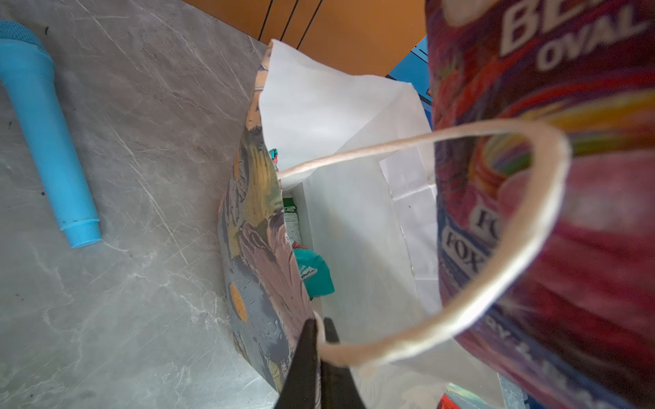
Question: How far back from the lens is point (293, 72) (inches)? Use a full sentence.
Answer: Point (293, 72) has a depth from the camera of 5.2 inches.

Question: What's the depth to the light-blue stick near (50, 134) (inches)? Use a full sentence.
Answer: The distance between the lens and the light-blue stick near (50, 134) is 9.5 inches.

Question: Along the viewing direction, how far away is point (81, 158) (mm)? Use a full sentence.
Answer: The camera is separated from point (81, 158) by 272 millimeters.

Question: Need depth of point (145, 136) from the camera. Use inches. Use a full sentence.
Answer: Point (145, 136) has a depth from the camera of 12.4 inches.

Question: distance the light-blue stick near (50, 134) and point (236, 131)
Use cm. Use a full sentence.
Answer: Measured point to point, the light-blue stick near (50, 134) and point (236, 131) are 20.7 centimeters apart.

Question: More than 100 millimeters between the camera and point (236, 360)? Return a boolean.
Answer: True

